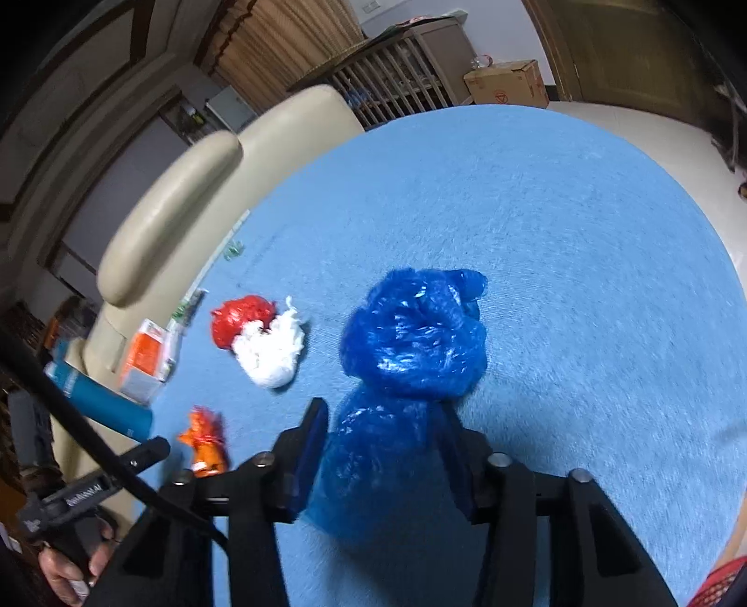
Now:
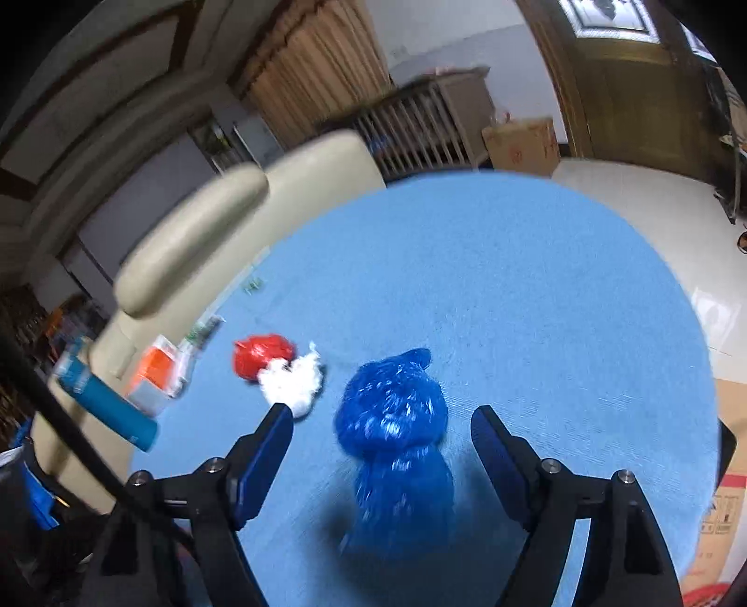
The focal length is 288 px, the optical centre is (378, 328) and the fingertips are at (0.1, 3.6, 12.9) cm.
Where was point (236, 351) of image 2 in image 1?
[213, 320]
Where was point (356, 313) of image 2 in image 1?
[339, 259]
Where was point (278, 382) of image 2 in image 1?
[255, 347]
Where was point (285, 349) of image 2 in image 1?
[264, 310]
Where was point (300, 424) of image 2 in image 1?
[285, 394]
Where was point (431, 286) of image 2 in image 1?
[421, 222]
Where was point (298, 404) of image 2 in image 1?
[279, 370]
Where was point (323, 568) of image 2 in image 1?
[331, 545]
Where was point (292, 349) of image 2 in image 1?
[271, 310]
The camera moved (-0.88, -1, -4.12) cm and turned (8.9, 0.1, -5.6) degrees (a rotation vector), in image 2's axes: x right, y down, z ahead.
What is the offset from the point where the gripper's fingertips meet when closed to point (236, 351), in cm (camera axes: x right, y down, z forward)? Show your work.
In image 1: (213, 320)
Lens distortion: too large to triangulate
Depth by eye: about 30.6 cm
Right of the camera: about -16.5 cm
Down from the camera: about 2.7 cm
From the fingertips = (right, down, depth) - fingertips = (-16.5, 2.7, 30.6) - (0.1, 3.6, 12.9) = (-16.6, -0.9, 17.7) cm
If I closed now, would that point be between the fingertips? no
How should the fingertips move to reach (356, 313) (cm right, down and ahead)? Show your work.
In image 1: (339, 259)
Lens distortion: too large to triangulate
Depth by eye: about 32.2 cm
Right of the camera = (x - centre x) * depth / focal length = (356 - 378) * 32.2 / 288 = -2.5 cm
Down from the camera = (y - centre y) * depth / focal length = (313 - 328) * 32.2 / 288 = -1.7 cm
From the fingertips = (right, down, depth) - fingertips = (-2.5, -1.7, 32.2) - (0.1, 3.6, 12.9) = (-2.6, -5.3, 19.3) cm
If I closed now, would that point be between the fingertips? no
